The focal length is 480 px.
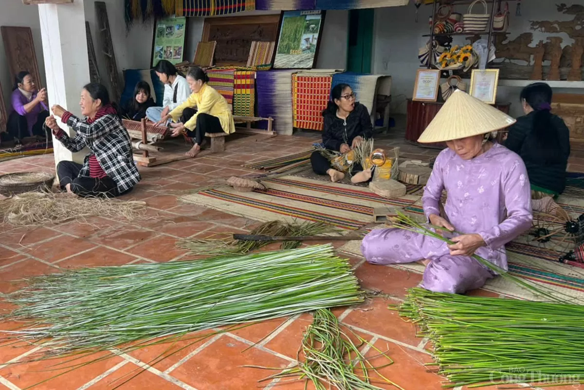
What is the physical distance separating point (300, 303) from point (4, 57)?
6725 mm

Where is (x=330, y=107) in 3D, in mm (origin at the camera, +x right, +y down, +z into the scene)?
(379, -863, 4746)

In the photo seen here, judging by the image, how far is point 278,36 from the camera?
738 centimetres

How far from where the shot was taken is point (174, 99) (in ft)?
19.9

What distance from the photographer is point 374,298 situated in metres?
2.22

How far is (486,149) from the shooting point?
221cm

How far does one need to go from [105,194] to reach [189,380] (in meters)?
2.54

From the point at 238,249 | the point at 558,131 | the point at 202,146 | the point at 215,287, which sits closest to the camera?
the point at 215,287

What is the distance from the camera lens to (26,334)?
190 centimetres

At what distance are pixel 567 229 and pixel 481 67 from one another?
3.63m

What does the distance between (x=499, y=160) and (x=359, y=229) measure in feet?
3.91

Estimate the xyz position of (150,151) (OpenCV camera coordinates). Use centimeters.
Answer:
(-175, -53, 589)

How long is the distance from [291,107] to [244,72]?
0.90m

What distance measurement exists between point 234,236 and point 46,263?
102 cm

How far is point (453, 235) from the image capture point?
2.31 meters

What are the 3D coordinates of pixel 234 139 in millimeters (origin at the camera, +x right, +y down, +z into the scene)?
(-809, -789, 6762)

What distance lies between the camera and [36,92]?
21.4ft

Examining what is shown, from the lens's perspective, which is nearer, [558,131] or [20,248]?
[20,248]

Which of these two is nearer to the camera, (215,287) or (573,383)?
(573,383)

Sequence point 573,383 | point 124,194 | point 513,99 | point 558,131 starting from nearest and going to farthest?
point 573,383, point 558,131, point 124,194, point 513,99

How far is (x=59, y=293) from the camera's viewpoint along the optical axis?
2.09 metres

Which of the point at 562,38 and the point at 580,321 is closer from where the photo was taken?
the point at 580,321

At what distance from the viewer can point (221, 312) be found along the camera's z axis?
1.97 m
